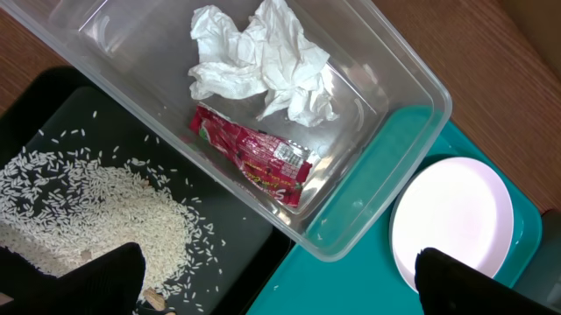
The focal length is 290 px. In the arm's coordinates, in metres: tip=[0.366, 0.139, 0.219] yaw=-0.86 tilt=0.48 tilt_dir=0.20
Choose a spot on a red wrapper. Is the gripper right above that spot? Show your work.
Red wrapper: pixel (269, 160)
Going straight down, the gripper lands at: (239, 194)
Error right in the picture ~ 0.039 m
Error up in the picture ~ 0.022 m
Picture right, in the arm's axes = (cos(yaw), sin(yaw)) = (cos(-0.86), sin(-0.86)) = (0.652, -0.758)
Picture up, in the arm's axes = (-sin(yaw), cos(yaw)) = (0.758, 0.652)
Move = error right * picture right + error up * picture up = 0.039 * (0.652, -0.758) + 0.022 * (0.758, 0.652) = (0.042, -0.015) m
New position = tip + move = (0.366, 0.139) + (0.042, -0.015) = (0.408, 0.124) m
Distance to move = sqrt(0.042**2 + (-0.015)**2) = 0.045 m
Lined up (within 0.02 m)? 0.045 >= 0.02, so no
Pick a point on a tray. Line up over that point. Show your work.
Tray: pixel (363, 288)
Going straight down, the gripper lands at: (239, 194)
Error right in the picture ~ 0.164 m
Error up in the picture ~ -0.142 m
Picture right, in the arm's axes = (cos(yaw), sin(yaw)) = (cos(-0.86), sin(-0.86)) = (0.652, -0.758)
Picture up, in the arm's axes = (-sin(yaw), cos(yaw)) = (0.758, 0.652)
Move = error right * picture right + error up * picture up = 0.164 * (0.652, -0.758) + (-0.142) * (0.758, 0.652) = (-0.001, -0.217) m
New position = tip + move = (0.366, 0.139) + (-0.001, -0.217) = (0.365, -0.078) m
Distance to move = sqrt((-0.001)**2 + (-0.217)**2) = 0.217 m
Already lined up (within 0.02 m)? 0.217 >= 0.02, so no
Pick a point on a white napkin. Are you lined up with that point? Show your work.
White napkin: pixel (261, 59)
Going straight down, the gripper lands at: (239, 194)
Error right in the picture ~ 0.024 m
Error up in the picture ~ 0.117 m
Picture right, in the arm's axes = (cos(yaw), sin(yaw)) = (cos(-0.86), sin(-0.86)) = (0.652, -0.758)
Picture up, in the arm's axes = (-sin(yaw), cos(yaw)) = (0.758, 0.652)
Move = error right * picture right + error up * picture up = 0.024 * (0.652, -0.758) + 0.117 * (0.758, 0.652) = (0.104, 0.058) m
New position = tip + move = (0.366, 0.139) + (0.104, 0.058) = (0.470, 0.197) m
Distance to move = sqrt(0.104**2 + 0.058**2) = 0.119 m
Lined up (within 0.02 m)? 0.119 >= 0.02, so no
